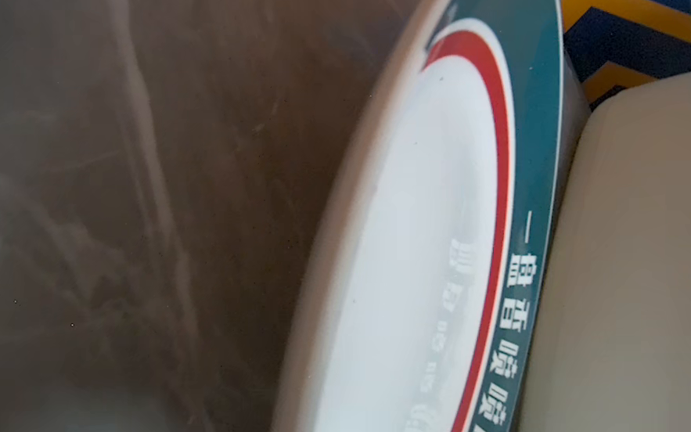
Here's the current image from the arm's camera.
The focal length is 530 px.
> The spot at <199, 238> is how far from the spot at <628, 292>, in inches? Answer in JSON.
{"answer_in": 8.6}
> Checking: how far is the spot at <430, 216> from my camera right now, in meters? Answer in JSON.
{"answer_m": 0.177}
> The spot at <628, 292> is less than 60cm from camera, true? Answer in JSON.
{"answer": true}
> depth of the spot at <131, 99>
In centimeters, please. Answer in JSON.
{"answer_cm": 10.2}
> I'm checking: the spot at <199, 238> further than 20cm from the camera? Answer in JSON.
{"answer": false}
